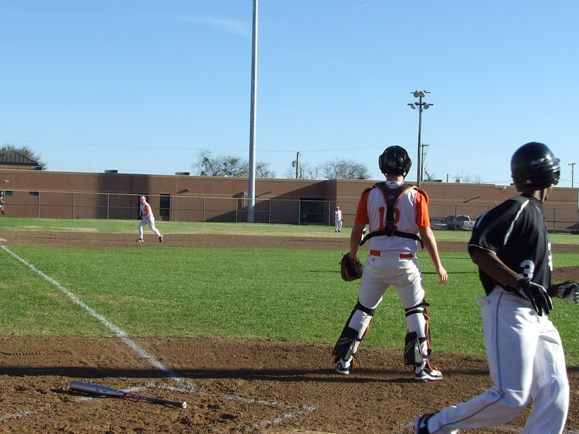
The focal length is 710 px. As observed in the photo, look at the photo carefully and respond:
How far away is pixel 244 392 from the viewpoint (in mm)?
6048

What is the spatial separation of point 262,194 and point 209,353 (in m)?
64.8

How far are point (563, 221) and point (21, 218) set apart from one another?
52422 mm

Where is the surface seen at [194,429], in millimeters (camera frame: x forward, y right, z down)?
(4939, -662, 1489)

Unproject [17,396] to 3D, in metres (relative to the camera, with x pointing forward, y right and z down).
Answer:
(5.71, -2.19, 1.45)

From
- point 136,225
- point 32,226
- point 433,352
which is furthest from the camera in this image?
point 136,225

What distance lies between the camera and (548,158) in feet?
13.4

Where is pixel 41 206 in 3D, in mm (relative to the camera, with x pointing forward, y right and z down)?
(65927, -22956, -1001)

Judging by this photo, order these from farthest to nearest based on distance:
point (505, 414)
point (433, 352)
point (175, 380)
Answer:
point (433, 352), point (175, 380), point (505, 414)

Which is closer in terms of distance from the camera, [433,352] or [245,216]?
[433,352]

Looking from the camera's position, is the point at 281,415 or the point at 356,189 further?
the point at 356,189

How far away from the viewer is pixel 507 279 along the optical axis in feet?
12.4

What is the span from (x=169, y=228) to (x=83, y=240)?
1674 cm

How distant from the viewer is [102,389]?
5.80 m

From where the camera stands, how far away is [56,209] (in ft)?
217

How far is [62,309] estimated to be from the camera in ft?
34.4

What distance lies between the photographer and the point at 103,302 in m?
11.3

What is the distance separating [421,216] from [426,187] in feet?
221

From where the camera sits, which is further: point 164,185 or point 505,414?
point 164,185

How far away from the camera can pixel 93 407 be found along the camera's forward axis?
17.8 ft

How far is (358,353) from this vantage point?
7838mm

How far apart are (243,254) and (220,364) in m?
17.4

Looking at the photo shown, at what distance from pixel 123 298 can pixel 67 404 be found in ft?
21.1
